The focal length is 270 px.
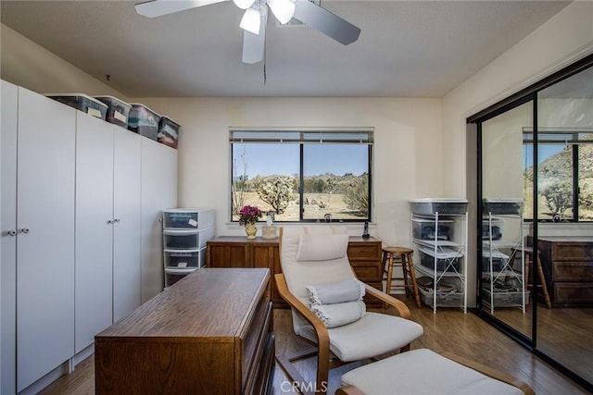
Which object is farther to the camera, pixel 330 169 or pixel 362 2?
pixel 330 169

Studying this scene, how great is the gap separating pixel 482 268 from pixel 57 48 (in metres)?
4.83

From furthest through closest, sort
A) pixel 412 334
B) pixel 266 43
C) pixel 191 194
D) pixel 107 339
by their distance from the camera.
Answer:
pixel 191 194
pixel 266 43
pixel 412 334
pixel 107 339

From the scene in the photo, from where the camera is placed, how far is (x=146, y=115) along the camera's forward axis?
2.96m

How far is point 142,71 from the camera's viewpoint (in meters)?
2.93

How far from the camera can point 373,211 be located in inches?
148

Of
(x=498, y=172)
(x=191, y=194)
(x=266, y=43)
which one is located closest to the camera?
(x=266, y=43)

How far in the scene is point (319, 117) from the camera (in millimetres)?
3727

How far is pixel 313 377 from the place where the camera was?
1978mm

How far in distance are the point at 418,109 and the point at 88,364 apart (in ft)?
14.6

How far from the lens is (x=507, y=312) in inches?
109

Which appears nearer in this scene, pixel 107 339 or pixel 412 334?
pixel 107 339

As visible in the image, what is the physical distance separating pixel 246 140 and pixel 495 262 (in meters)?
3.30

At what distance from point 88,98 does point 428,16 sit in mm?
2735

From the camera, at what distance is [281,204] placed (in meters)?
3.83

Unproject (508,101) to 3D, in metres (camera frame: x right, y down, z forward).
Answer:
(2.00, -0.91, 2.59)

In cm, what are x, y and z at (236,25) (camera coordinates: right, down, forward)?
(-47, -137, 217)

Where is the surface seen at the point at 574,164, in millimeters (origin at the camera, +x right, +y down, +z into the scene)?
(2012, -241, 1977)

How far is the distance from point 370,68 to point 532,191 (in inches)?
74.2

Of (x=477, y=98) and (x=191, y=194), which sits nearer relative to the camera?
(x=477, y=98)

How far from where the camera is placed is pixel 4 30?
7.04 ft

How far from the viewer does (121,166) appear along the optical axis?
8.41 ft

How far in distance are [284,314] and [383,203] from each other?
75.4 inches
